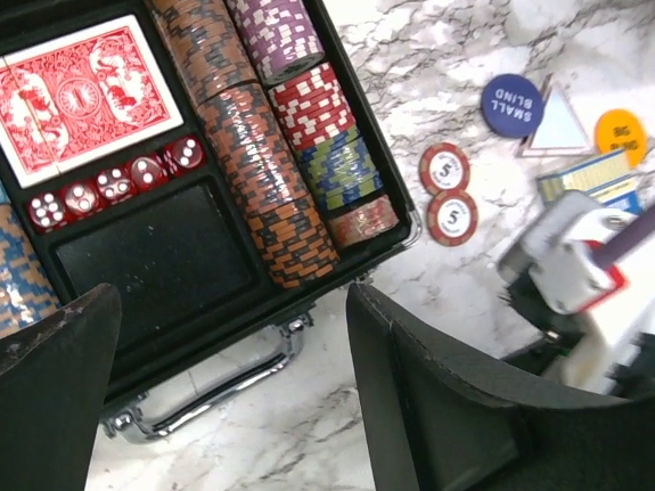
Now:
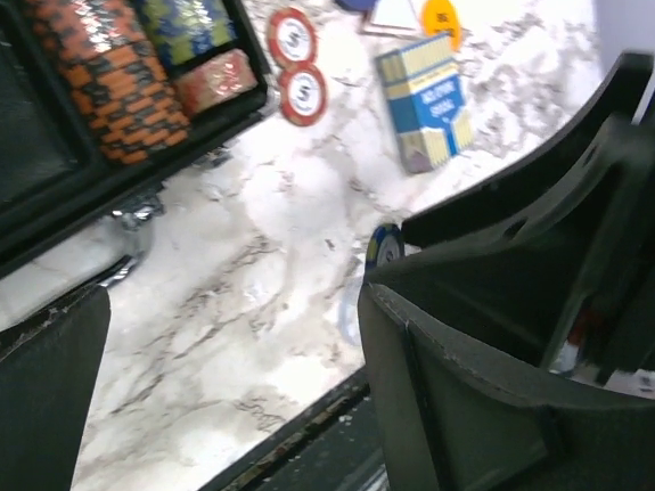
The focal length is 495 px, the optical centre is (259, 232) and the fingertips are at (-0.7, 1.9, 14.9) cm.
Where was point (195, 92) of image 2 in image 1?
[344, 231]
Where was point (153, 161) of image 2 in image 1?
[305, 287]
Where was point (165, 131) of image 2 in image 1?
[316, 265]
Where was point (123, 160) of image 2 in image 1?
[283, 284]
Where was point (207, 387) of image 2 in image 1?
[342, 473]
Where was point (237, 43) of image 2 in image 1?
[382, 190]
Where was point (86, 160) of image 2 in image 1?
[257, 280]
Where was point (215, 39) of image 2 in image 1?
[362, 191]
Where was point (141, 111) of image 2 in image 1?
[298, 250]
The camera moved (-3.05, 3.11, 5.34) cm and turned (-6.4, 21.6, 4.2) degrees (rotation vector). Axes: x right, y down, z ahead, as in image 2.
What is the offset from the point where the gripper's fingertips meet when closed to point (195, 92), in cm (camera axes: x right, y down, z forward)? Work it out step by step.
In image 1: (344, 231)
Lens distortion: small
Corrected for the turn = (344, 231) rotated by (6.4, -21.6, -4.2) degrees = (153, 175)
Shift in y = 175 − 92 = 83 px
Pixels from centre = 175 − 232 = -57 px
Depth = (focal length × move down − pixels from centre × move ahead) / shift = (495 × 3.11 − (-57) × 5.34) / 83 = (1539.45 − (-304.38)) / 83 = 1843.83 / 83 = 22.2 cm
Right of the camera = (x − centre x) × depth / focal length = (195 − 259) × 22.2 / 495 = -2.9 cm
Down from the camera = (y − centre y) × depth / focal length = (92 − 232) × 22.2 / 495 = -6.3 cm
From the fingertips = (right, down, depth) − fingertips = (-2.9, -6.3, 22.2) − (-0.7, 1.9, 14.9) = (-2.2, -8.2, 7.3) cm
If I closed now, would that point be between the fingertips? no
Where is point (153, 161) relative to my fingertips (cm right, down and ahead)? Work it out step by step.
In image 1: (305, 287)
Lens distortion: small
Corrected for the turn = (305, 287) rotated by (6.4, -21.6, -4.2) degrees = (117, 235)
Shift in y = 235 − 161 = 74 px
Pixels from centre = 235 − 232 = 3 px
Depth = (focal length × move down − pixels from centre × move ahead) / shift = (495 × 3.11 − 3 × 5.34) / 74 = (1539.45 − 16.02) / 74 = 1523.43 / 74 = 20.6 cm
Right of the camera = (x − centre x) × depth / focal length = (153 − 259) × 20.6 / 495 = -4.4 cm
Down from the camera = (y − centre y) × depth / focal length = (161 − 232) × 20.6 / 495 = -3.0 cm
From the fingertips = (right, down, depth) − fingertips = (-4.4, -3.0, 20.6) − (-0.7, 1.9, 14.9) = (-3.7, -4.9, 5.7) cm
If I closed now, would that point be between the fingertips? no
